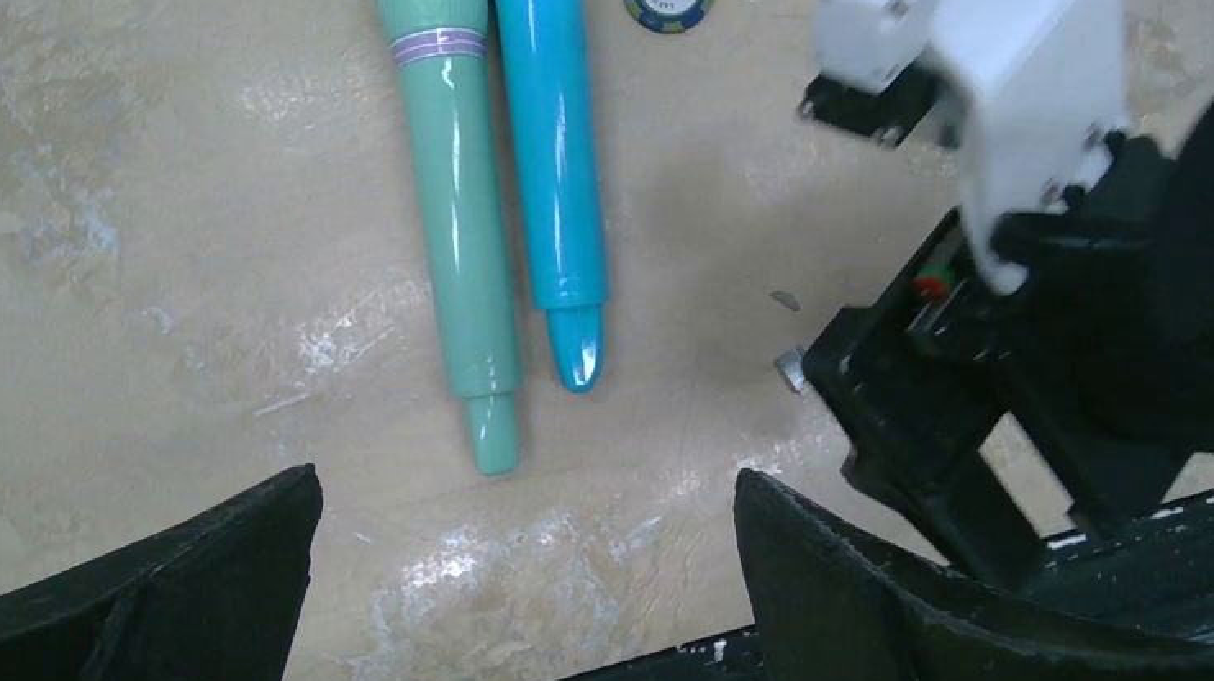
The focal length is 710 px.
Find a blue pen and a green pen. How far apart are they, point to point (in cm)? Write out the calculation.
Blue pen: pixel (566, 108), depth ~ 27.1 cm
Green pen: pixel (449, 22), depth ~ 26.0 cm
Offset in the image plane ~ 5.2 cm
Depth offset = 27.1 - 26.0 = 1.1 cm
Total distance = sqrt(offset in the image plane**2 + depth offset**2) = sqrt(5.2**2 + 1.1**2) = 5.3 cm
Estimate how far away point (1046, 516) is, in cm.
32.2
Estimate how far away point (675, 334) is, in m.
0.312
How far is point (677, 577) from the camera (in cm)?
32.3
